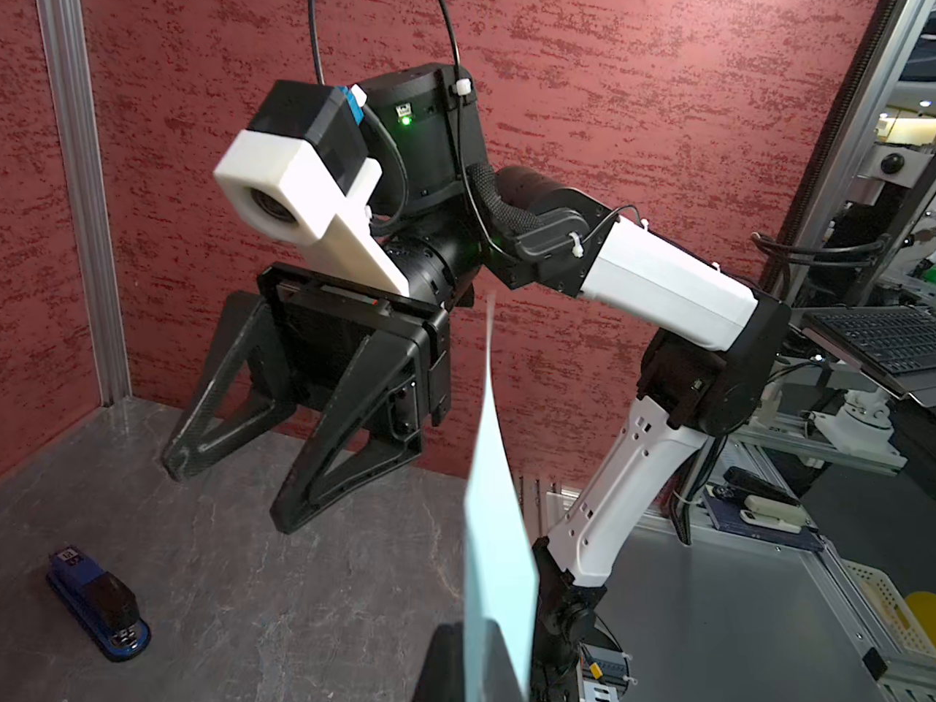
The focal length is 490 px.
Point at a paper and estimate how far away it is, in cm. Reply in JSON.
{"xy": [503, 584], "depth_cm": 9.1}
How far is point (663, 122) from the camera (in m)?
0.65
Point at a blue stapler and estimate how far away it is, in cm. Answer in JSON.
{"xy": [99, 600], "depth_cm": 51.1}
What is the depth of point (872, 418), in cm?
117.1
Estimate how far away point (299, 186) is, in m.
0.17
